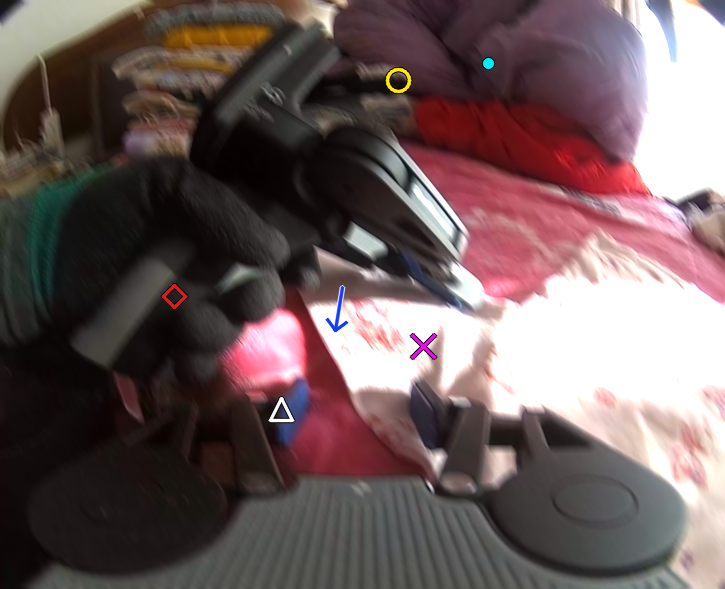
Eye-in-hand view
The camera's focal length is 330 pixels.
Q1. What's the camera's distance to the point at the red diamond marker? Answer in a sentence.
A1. In this image, the depth of the point at the red diamond marker is roughly 12.0 centimeters.

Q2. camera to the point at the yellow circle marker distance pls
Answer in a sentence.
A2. The point at the yellow circle marker is at a depth of 47.2 centimeters.

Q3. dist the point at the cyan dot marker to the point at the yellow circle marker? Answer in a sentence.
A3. The actual distance between the point at the cyan dot marker and the point at the yellow circle marker is close to 26.5 centimeters.

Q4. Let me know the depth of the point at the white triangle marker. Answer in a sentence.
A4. The point at the white triangle marker appears at a camera distance of 9.9 centimeters.

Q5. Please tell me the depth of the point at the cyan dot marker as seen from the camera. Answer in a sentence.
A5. In this image, the depth of the point at the cyan dot marker is roughly 54.4 centimeters.

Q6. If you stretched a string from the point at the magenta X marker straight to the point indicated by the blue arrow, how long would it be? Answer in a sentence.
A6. distance from the point at the magenta X marker to the point indicated by the blue arrow is roughly 5.1 centimeters

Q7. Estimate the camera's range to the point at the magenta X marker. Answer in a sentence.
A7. In camera coordinates, the point at the magenta X marker has a depth of 18.5 centimeters.

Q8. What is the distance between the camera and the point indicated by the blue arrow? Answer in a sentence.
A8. From where the picture was taken, the point indicated by the blue arrow is about 19.4 centimeters away.

